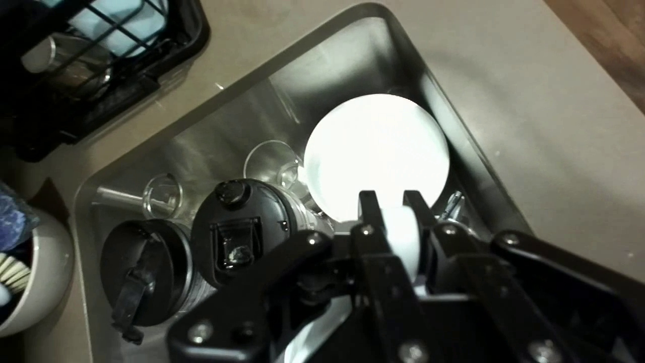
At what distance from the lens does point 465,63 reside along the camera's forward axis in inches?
11.26

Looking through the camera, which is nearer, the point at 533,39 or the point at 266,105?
the point at 533,39

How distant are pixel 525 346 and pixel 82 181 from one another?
463mm

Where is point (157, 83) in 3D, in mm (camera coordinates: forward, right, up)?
(399, -180, 107)

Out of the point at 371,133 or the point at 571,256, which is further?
the point at 371,133

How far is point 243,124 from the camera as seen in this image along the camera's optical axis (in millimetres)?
430

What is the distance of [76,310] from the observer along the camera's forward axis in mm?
370

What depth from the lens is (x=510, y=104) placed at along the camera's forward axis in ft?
0.873

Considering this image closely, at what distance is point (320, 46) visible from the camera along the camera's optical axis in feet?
1.197

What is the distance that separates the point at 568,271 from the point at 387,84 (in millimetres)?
369

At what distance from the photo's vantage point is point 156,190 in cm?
41.1

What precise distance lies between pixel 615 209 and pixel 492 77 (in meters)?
0.120

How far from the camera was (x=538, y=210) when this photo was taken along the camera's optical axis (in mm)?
243

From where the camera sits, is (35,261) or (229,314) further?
(35,261)

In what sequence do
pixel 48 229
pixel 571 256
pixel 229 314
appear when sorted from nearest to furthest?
pixel 229 314
pixel 571 256
pixel 48 229

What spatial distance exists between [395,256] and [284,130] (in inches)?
15.18

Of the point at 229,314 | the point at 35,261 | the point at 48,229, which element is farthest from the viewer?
the point at 48,229

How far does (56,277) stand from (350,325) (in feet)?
1.296

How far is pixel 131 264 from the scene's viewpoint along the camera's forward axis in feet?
1.107

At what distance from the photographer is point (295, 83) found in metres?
0.404

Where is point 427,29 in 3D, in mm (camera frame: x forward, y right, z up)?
(305, 84, 126)

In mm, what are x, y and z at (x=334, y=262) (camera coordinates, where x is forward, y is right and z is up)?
(122, 3, -26)

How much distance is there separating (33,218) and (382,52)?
1.255 ft
